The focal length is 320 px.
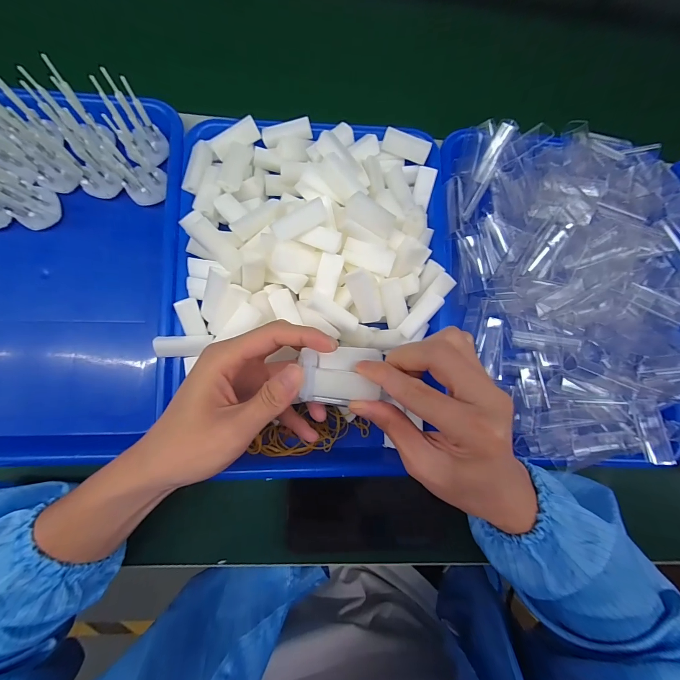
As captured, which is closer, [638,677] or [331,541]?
[638,677]

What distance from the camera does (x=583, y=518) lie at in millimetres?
229

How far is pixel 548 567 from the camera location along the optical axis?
0.722 feet

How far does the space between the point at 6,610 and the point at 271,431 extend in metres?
0.20

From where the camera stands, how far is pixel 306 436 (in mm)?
252

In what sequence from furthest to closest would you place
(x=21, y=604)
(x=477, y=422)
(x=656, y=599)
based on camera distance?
1. (x=656, y=599)
2. (x=21, y=604)
3. (x=477, y=422)

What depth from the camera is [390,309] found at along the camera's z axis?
0.29 m

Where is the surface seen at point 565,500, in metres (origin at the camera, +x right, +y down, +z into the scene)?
(0.166, 0.118, 0.237)

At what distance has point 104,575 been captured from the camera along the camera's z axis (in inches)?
9.90

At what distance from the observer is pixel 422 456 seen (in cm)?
20.7

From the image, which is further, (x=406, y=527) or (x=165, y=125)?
(x=406, y=527)

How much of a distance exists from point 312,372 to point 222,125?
25.7 cm

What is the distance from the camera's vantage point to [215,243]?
0.26 metres

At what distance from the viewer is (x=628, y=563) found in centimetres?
26.1

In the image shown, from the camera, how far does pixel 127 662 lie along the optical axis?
227mm

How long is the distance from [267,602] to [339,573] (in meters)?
0.15

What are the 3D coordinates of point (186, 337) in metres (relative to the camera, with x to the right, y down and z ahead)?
(-0.134, -0.002, 0.283)

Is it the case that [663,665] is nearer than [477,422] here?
No

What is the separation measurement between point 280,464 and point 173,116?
34.1 cm

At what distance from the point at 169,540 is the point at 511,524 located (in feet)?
1.06

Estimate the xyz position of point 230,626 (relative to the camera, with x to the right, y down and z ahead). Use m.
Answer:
(-0.090, 0.235, 0.265)

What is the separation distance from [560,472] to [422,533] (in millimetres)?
212

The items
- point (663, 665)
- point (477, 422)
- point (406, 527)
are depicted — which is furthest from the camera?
point (406, 527)
